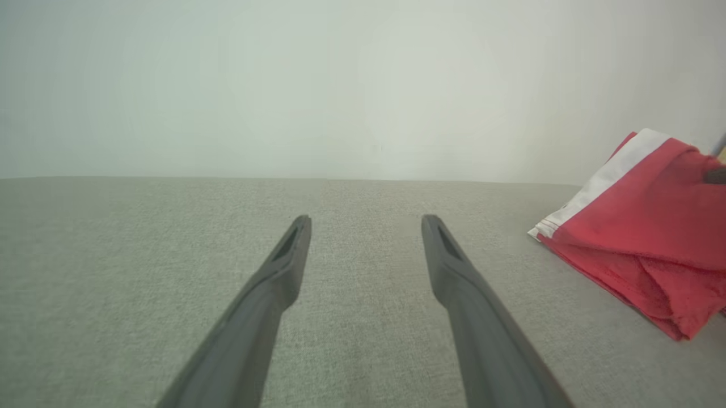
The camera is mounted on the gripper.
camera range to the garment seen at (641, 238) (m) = 0.239
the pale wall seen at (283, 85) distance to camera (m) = 0.460
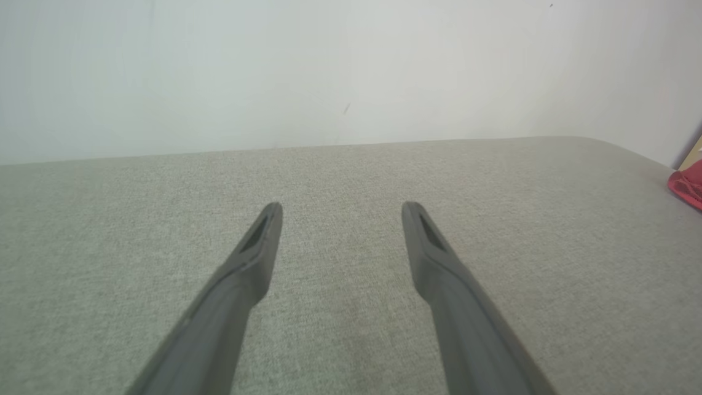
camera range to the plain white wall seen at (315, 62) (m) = 0.458
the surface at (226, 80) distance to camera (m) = 0.426
